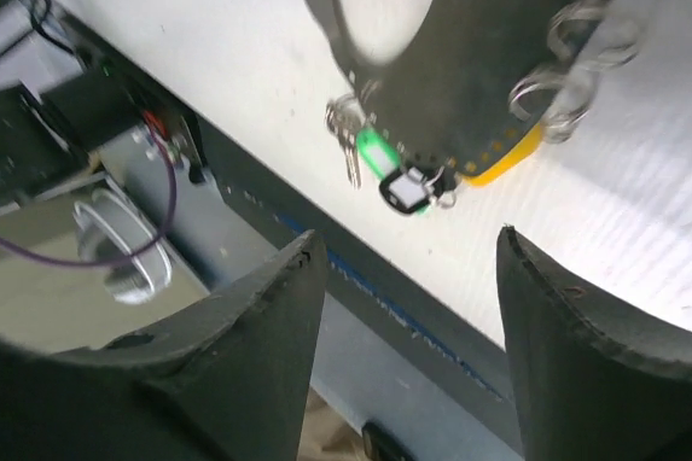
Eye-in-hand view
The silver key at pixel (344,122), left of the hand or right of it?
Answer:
Left
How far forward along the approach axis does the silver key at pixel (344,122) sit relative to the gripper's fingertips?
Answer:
Around 10.1 centimeters
